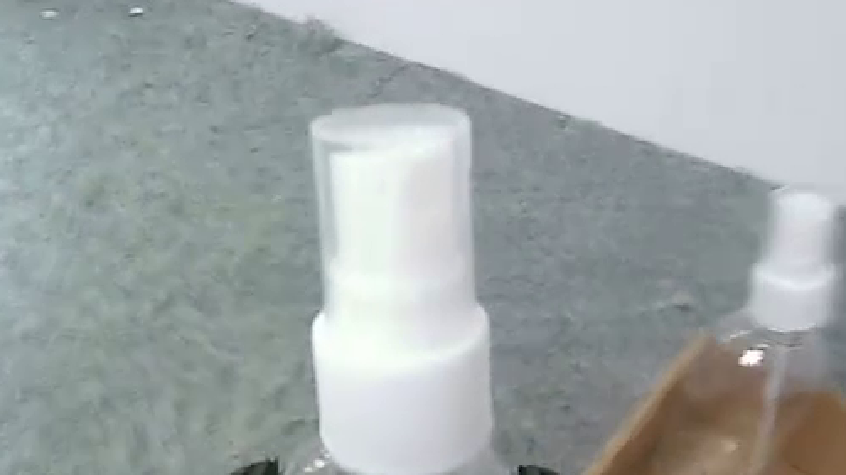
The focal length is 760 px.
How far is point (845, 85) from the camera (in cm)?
48.0
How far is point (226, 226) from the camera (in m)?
0.485
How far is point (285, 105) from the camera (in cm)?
56.2
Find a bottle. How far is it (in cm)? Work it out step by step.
Location: (752, 381)
Edges: (713, 330), (824, 383)
Size in the image = sqrt((824 - 713)^2 + (383 - 330)^2) = 123 px
Real size ≈ 4.9 cm
Depth = focal length * real size / size in the image = 760 * 4.9 / 123 = 30.3 cm
